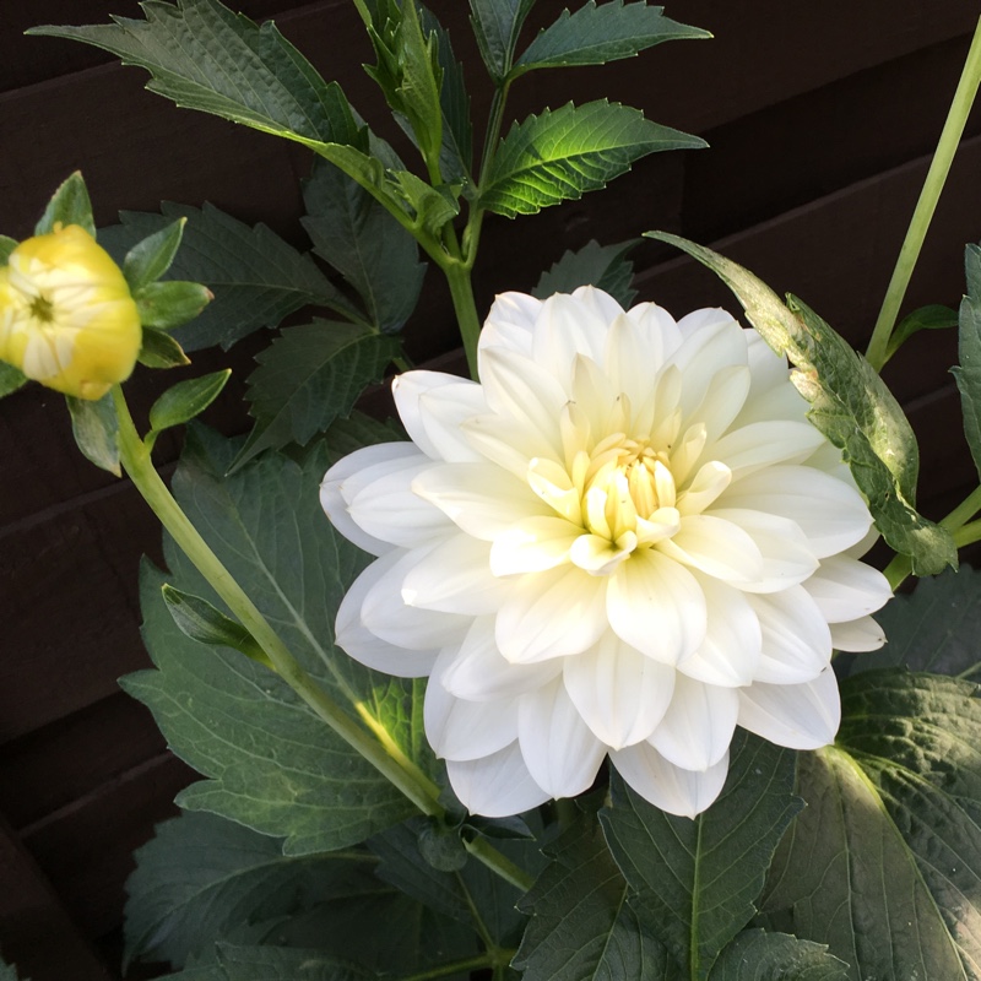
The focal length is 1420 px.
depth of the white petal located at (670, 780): 28 centimetres
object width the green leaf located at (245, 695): 7 centimetres
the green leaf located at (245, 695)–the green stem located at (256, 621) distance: 9 centimetres
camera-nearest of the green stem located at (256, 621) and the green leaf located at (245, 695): The green stem
